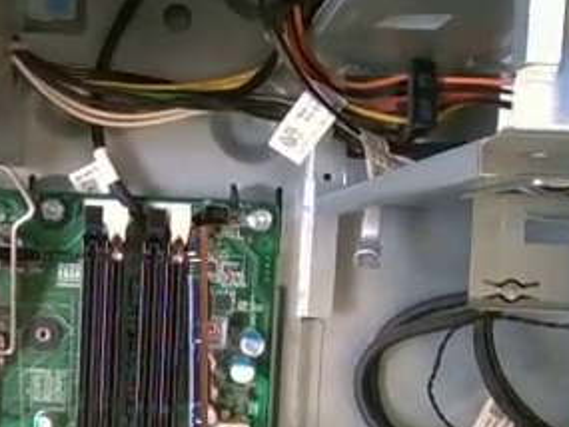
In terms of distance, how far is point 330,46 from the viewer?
256 mm

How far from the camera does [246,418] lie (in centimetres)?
26.8

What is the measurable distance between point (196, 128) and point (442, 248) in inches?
3.94

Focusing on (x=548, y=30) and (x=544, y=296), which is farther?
(x=544, y=296)

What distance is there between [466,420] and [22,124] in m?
0.194

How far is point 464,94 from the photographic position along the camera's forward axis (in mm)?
276

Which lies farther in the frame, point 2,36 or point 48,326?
point 48,326

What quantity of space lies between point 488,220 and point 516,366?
0.262 feet

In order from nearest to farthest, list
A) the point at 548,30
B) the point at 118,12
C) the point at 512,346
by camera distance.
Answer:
the point at 548,30 < the point at 118,12 < the point at 512,346

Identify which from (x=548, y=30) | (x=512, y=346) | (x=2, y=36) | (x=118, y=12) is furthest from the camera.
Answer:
(x=512, y=346)

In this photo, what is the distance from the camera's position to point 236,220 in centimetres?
27.8

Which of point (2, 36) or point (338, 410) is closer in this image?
point (2, 36)

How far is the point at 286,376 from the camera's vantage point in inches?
11.32

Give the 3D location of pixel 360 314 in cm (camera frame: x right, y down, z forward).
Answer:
(2.7, 3.8, 29.8)

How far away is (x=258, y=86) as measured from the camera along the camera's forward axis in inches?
11.01

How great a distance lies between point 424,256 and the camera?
0.302m

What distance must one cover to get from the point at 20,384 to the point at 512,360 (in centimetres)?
17.8

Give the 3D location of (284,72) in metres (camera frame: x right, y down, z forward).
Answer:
(-0.001, -0.049, 0.288)

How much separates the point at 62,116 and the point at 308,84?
0.093m

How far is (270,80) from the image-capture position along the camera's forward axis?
28.7 cm

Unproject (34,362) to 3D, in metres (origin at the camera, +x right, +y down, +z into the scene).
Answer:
(-0.086, 0.051, 0.262)

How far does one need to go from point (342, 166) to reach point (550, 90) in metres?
0.149

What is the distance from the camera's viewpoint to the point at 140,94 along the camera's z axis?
0.271 metres
